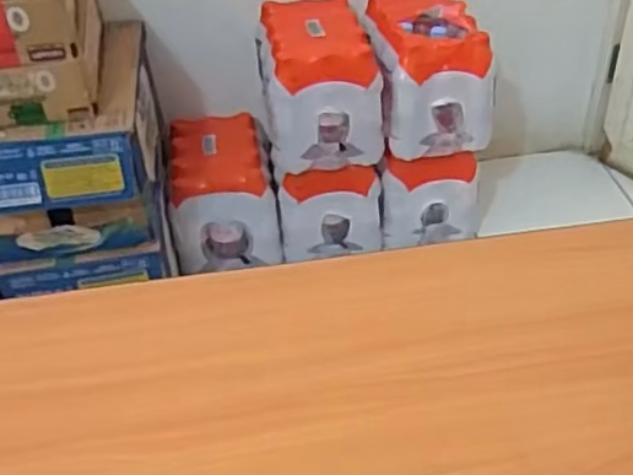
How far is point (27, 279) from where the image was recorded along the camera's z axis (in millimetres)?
1308

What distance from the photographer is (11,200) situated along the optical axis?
4.038 ft

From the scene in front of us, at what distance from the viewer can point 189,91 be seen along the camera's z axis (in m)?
1.638

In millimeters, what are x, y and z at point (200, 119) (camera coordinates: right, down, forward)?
(-239, -251, 1646)

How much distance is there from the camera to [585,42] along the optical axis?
1.727 meters

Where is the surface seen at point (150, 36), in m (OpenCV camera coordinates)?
(-0.331, -0.411, 1.592)

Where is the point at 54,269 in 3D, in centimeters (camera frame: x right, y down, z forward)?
(-42.5, 5.3, 130.3)

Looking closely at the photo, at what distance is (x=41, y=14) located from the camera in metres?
1.139

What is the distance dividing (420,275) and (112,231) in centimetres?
86.0

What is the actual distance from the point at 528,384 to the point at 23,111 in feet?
3.256

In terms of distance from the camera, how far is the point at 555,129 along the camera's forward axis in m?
1.852

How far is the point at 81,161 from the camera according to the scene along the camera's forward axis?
122.4 centimetres

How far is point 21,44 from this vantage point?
1149mm

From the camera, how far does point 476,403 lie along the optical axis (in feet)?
1.416

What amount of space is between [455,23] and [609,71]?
0.529 metres

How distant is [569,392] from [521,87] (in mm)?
1481
